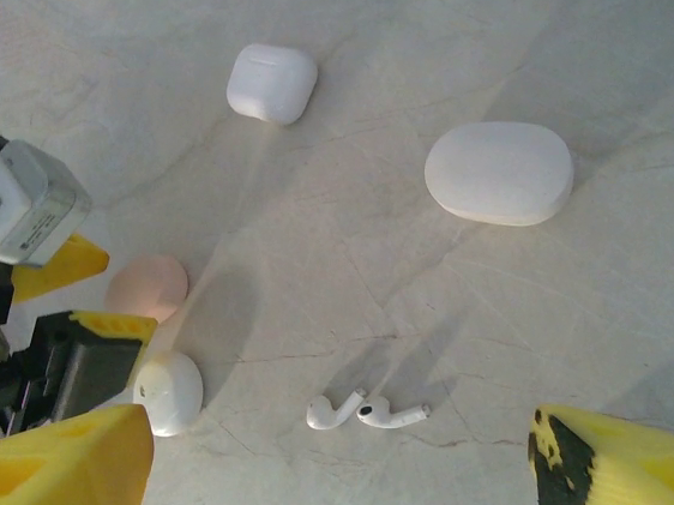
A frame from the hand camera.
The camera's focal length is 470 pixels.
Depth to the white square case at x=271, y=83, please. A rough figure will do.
0.27 metres

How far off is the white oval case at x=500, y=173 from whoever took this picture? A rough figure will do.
0.19 metres

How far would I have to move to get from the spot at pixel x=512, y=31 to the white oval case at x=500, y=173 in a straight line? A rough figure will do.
0.08 metres

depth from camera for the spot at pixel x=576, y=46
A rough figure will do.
0.21 metres

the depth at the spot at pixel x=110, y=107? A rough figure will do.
0.39 metres

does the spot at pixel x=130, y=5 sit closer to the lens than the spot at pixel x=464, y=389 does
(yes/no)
no

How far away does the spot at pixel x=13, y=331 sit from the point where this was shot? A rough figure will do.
0.41 metres

